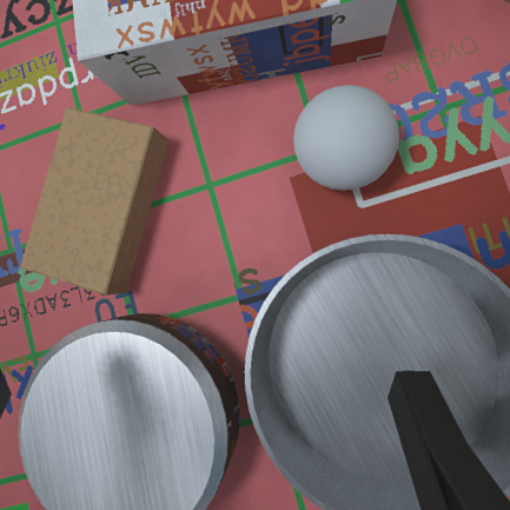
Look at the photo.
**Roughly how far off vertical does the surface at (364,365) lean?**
around 90 degrees

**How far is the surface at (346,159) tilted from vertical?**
around 53 degrees

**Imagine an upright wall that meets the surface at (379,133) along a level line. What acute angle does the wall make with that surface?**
around 54 degrees

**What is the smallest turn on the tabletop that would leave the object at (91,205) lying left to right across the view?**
around 74 degrees

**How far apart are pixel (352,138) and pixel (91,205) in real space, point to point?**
around 110 millimeters

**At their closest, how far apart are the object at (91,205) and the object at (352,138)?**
around 59 millimeters

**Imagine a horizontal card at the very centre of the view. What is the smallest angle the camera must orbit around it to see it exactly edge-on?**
around 82 degrees

